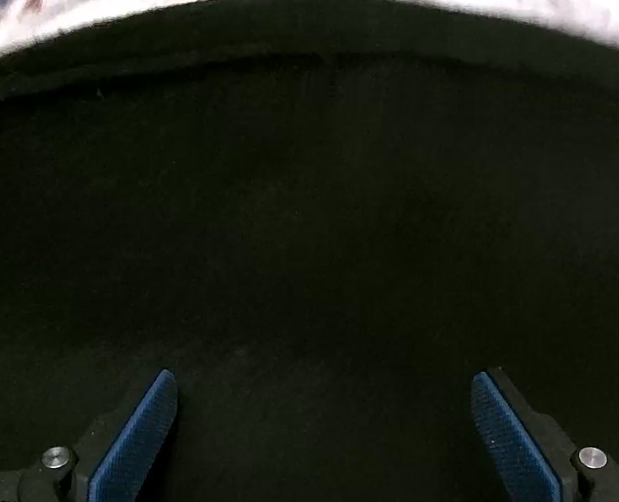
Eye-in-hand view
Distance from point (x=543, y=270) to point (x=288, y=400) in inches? About 4.0 inches
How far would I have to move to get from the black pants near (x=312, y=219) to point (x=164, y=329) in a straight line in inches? About 2.5 inches
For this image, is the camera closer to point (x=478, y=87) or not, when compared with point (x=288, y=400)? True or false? False
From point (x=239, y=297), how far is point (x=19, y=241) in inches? About 3.9 inches
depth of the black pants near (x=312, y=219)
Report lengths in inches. About 5.6 inches
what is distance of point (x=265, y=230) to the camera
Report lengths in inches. About 5.6 inches
